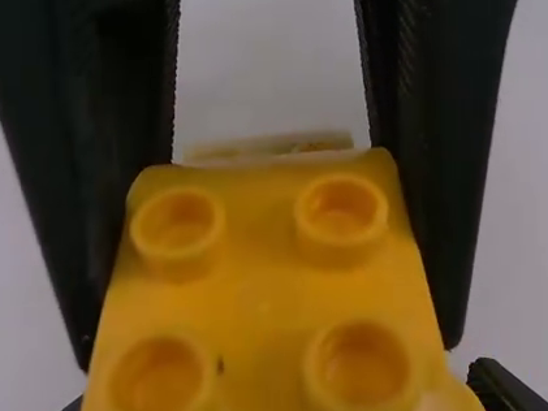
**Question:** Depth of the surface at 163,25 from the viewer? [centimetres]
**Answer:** 9.8 centimetres.

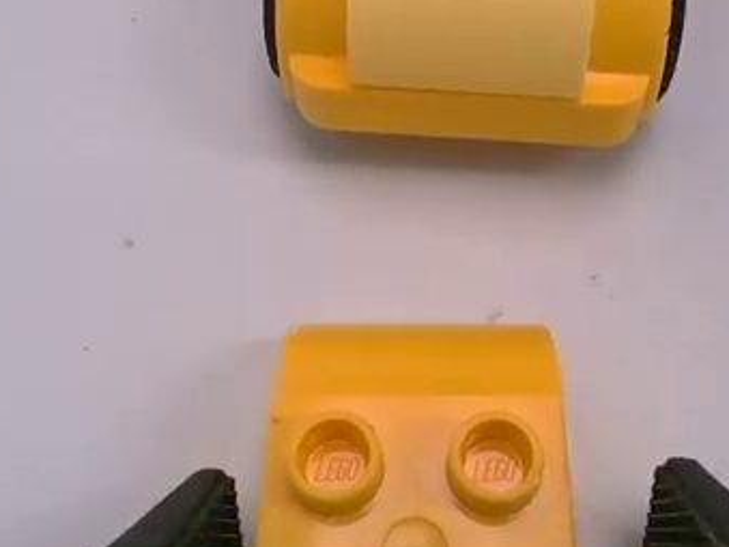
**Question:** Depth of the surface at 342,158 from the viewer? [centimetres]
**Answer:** 13.4 centimetres.

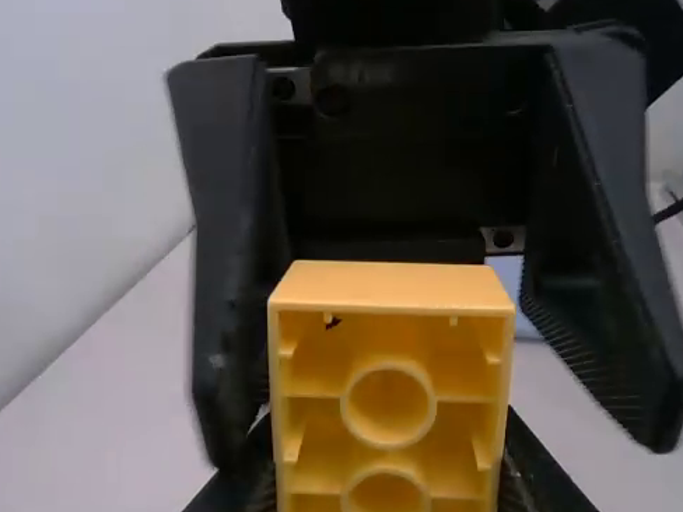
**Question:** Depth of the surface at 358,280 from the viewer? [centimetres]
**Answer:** 8.2 centimetres.

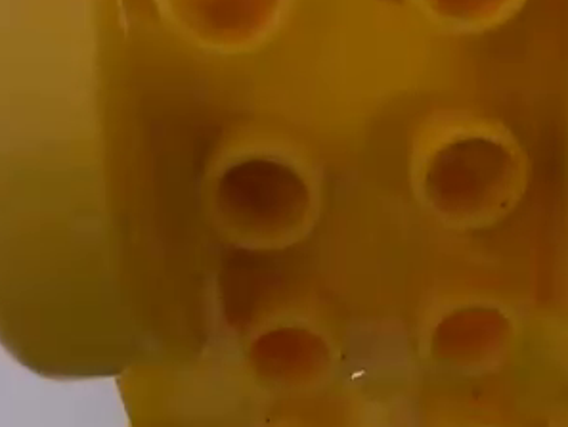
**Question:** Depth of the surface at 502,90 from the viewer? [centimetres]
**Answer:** 5.9 centimetres.

